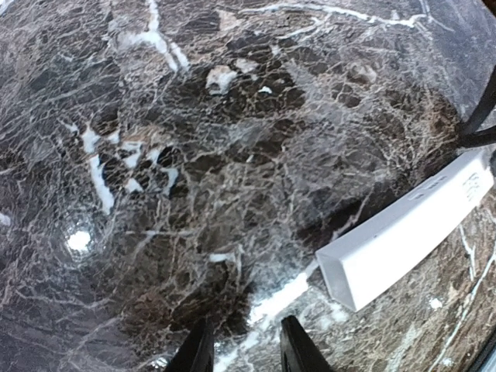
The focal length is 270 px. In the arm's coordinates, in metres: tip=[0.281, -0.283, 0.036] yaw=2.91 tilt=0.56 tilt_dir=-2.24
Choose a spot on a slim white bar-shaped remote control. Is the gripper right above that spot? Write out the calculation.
Slim white bar-shaped remote control: at (369, 259)
Where the gripper would land: (234, 308)
Error right in the image: about 0.054 m
Error up in the image: about 0.022 m
Image right, in the arm's axes = (cos(yaw), sin(yaw)) = (cos(2.91), sin(2.91)) = (-0.973, 0.230)
Image up, in the arm's axes = (-sin(yaw), cos(yaw)) = (-0.230, -0.973)
Move = error right * image right + error up * image up = 0.054 * (-0.973, 0.230) + 0.022 * (-0.230, -0.973) = (-0.058, -0.009) m
Goal = tip + move = (0.281, -0.283) + (-0.058, -0.009) = (0.223, -0.292) m
Distance to move = sqrt((-0.058)^2 + (-0.009)^2) = 0.059 m
Lined up (within 0.02 m)? 0.059 >= 0.02, so no
